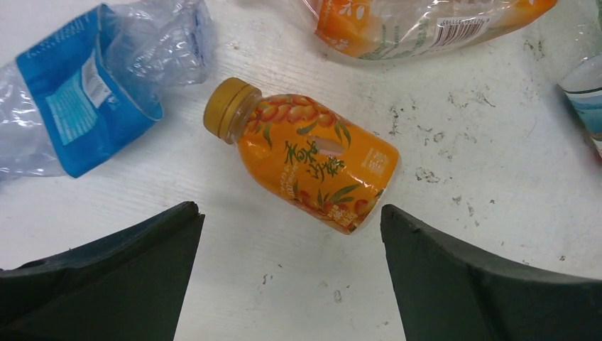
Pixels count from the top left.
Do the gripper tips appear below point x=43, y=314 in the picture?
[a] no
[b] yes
[a] no

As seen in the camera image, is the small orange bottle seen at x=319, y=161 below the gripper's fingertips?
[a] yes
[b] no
[b] no

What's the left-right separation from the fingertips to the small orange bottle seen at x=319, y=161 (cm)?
1.5 cm to the right.

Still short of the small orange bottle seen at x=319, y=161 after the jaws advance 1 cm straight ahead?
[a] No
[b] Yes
[b] Yes

